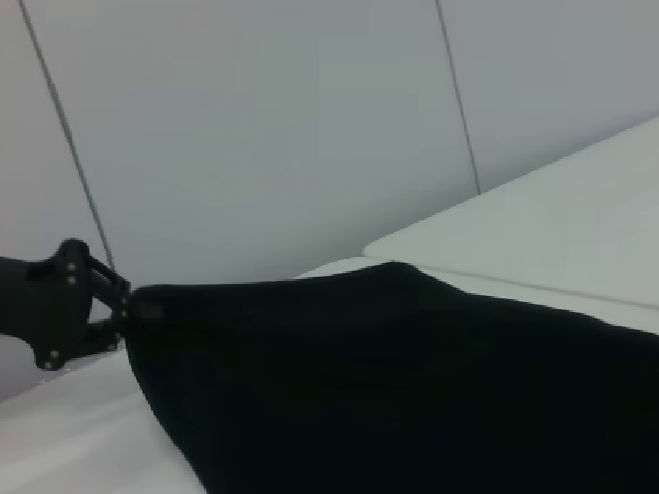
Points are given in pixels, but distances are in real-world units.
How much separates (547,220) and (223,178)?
30.2cm

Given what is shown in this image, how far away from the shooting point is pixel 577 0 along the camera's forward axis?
3.389ft

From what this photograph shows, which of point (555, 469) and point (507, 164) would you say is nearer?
point (555, 469)

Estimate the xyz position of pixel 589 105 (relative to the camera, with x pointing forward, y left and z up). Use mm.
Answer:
(1063, -292, 159)

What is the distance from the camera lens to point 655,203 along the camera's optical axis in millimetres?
793

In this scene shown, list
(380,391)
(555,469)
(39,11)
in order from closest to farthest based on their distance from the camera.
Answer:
1. (555,469)
2. (380,391)
3. (39,11)

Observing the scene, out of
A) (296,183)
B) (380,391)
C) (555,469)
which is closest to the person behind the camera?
(555,469)

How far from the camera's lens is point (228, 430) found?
1.827 ft

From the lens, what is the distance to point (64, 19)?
32.01 inches

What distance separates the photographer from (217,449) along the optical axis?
542 mm

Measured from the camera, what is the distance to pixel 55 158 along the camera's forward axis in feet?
2.714

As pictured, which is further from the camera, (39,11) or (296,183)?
(296,183)

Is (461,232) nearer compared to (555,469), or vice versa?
(555,469)

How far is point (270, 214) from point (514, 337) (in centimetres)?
38.8

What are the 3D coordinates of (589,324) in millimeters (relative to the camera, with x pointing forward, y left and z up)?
(577, -158, -47)

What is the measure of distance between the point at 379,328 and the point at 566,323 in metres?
0.122

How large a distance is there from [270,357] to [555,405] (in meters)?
0.209

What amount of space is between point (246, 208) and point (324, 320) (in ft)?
0.833

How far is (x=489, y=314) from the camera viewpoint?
2.049 ft

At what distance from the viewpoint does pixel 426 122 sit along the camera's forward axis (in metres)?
0.979

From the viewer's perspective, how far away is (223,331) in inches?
26.60

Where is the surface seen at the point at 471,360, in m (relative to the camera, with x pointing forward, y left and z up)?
(0.569, -0.085, -0.069)

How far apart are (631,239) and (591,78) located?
0.387 meters
